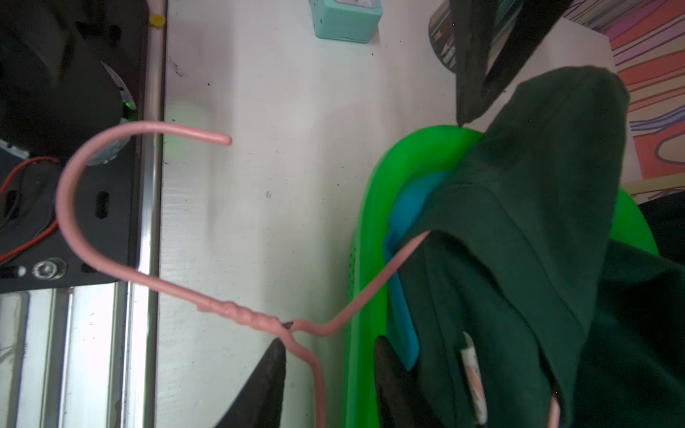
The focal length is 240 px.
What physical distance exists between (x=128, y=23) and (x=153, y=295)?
0.183 meters

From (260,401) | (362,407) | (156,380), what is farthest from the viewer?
(156,380)

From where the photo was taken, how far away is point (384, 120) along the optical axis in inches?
9.71

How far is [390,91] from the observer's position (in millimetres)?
255

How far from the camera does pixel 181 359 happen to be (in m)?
0.161

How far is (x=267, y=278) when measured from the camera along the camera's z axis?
18.6cm

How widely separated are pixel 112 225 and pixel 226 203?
68 mm

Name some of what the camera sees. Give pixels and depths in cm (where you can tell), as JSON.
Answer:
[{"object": "dark green t-shirt", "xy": [519, 259], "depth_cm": 10.9}, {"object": "pink hanger", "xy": [237, 309]}, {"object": "green basket", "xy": [370, 208], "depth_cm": 11.2}, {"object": "turquoise t-shirt", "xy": [403, 328]}]

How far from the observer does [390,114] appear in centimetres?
25.0

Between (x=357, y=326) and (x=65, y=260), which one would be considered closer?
(x=357, y=326)

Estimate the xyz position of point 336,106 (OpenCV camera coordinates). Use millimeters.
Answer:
(5, -96, 230)

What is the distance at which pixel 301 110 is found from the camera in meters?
0.217

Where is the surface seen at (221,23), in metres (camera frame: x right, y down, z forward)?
(-0.093, -0.151, 0.203)

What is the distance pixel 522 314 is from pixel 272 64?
0.240 metres

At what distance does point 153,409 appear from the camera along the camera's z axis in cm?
15.3

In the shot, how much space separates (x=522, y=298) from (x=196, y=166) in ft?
0.697

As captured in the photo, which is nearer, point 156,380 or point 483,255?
point 483,255

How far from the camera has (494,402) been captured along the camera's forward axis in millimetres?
103
